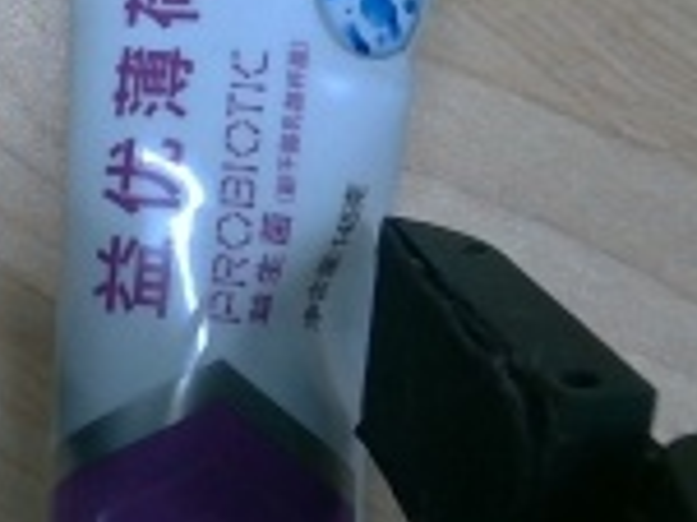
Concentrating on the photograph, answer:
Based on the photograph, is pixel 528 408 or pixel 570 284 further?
pixel 570 284

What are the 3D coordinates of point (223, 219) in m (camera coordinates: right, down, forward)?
(-0.013, -0.004, 0.102)

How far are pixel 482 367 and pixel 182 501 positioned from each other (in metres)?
0.04

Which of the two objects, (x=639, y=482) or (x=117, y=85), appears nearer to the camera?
(x=639, y=482)

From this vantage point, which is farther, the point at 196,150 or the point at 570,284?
the point at 570,284

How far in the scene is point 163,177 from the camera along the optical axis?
0.332 ft

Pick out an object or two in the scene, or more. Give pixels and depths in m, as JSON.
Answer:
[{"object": "tube", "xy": [228, 325], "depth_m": 0.103}]

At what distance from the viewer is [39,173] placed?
0.12 metres

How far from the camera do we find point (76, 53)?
0.345ft

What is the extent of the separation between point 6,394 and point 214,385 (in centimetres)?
3.1

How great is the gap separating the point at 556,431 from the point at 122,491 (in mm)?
45

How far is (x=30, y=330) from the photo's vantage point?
4.58 inches

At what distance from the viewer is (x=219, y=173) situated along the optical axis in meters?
0.10

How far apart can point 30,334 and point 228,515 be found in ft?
0.11

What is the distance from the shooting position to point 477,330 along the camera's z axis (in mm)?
82

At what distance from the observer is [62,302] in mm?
102

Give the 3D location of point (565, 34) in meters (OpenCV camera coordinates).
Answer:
(0.025, -0.028, 0.132)

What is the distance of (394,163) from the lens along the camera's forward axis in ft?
0.38
